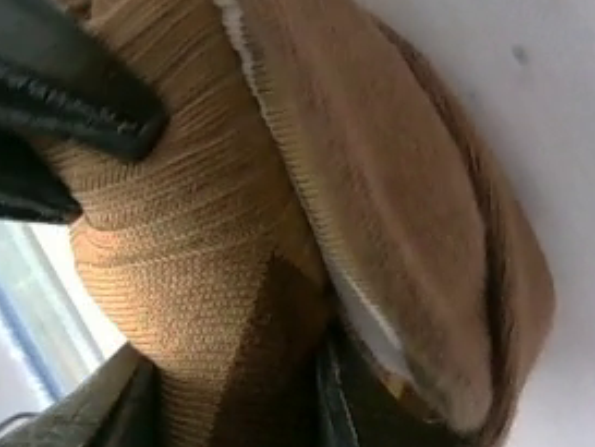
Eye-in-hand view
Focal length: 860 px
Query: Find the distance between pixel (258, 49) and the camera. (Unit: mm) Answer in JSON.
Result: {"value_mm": 112}
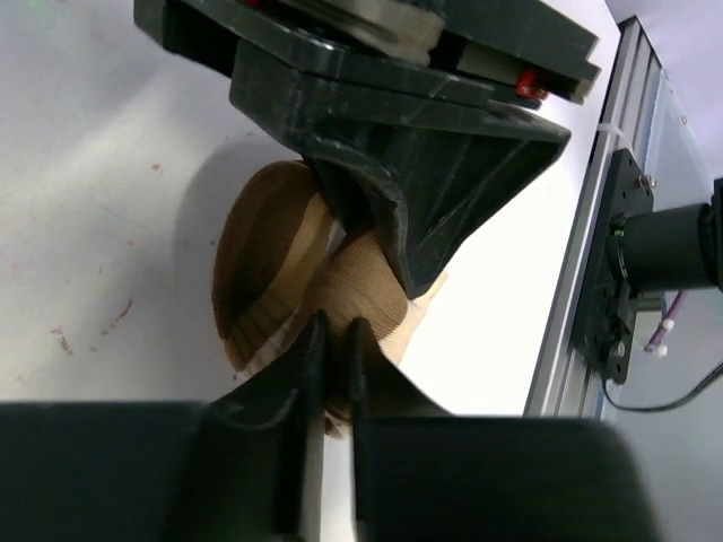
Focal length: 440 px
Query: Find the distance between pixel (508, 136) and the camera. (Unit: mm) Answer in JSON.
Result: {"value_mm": 110}
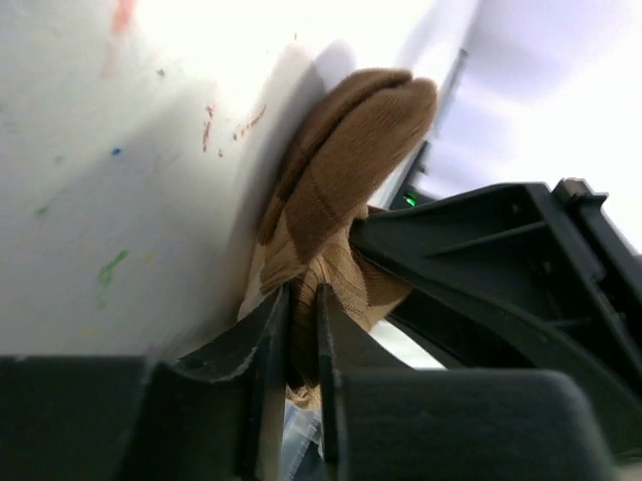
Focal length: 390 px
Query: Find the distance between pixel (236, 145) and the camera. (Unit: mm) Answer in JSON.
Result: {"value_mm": 87}
